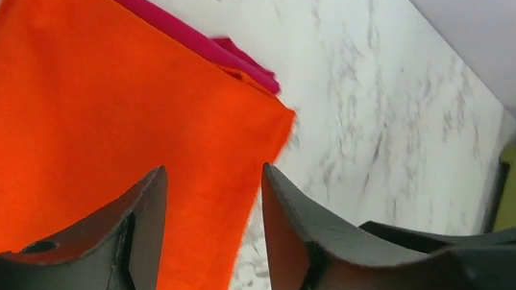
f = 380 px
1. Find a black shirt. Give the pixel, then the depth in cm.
not in view
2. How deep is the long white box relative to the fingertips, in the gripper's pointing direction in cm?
long white box not found
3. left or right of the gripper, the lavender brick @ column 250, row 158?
lavender brick not visible
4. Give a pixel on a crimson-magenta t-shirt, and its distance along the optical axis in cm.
column 144, row 12, 28.4cm
